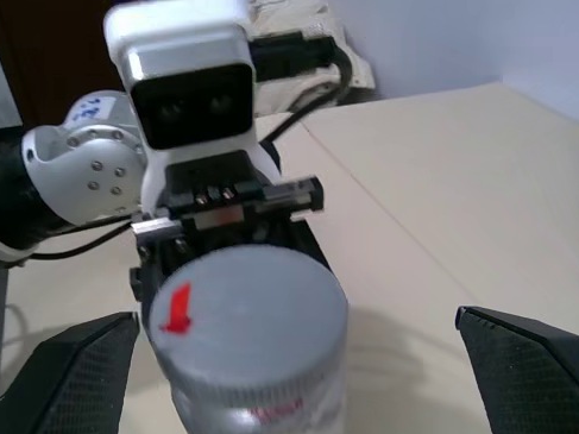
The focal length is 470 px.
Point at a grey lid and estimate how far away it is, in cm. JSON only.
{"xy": [264, 338], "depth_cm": 9.6}
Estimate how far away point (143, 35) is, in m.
0.139
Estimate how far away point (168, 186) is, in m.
0.175
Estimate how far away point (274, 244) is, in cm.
17.4
